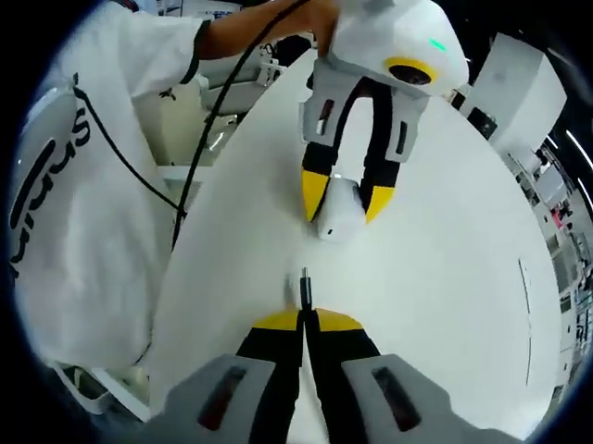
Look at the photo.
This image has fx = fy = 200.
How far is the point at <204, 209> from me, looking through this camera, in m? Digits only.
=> 0.170
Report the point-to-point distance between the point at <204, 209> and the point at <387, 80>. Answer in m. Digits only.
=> 0.187
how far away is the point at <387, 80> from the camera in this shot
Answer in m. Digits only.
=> 0.093
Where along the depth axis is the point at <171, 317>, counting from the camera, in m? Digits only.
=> 0.112
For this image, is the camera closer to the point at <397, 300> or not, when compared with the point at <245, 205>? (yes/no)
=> Yes
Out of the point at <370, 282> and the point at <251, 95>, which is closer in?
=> point at <370, 282>
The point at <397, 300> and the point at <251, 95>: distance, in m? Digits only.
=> 1.362
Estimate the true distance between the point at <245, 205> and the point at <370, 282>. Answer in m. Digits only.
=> 0.135
